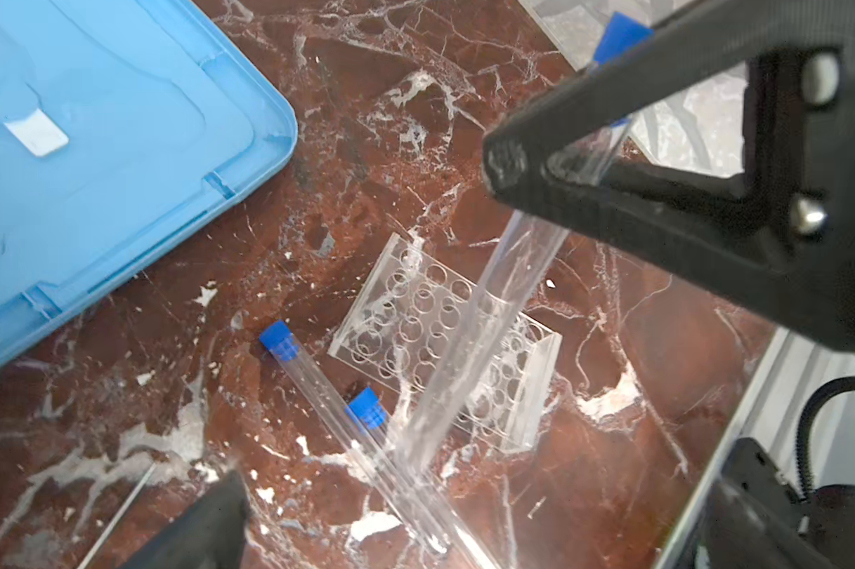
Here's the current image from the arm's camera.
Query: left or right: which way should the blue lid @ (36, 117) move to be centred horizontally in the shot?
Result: Right
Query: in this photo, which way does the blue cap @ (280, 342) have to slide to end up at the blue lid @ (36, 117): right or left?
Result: Left
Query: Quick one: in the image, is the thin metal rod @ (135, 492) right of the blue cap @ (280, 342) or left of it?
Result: Left
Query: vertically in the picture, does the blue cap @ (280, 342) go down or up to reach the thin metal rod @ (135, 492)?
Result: Down
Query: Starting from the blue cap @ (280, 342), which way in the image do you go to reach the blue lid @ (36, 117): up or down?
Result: Up
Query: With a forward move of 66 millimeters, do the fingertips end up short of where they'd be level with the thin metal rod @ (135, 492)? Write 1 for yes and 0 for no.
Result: 1
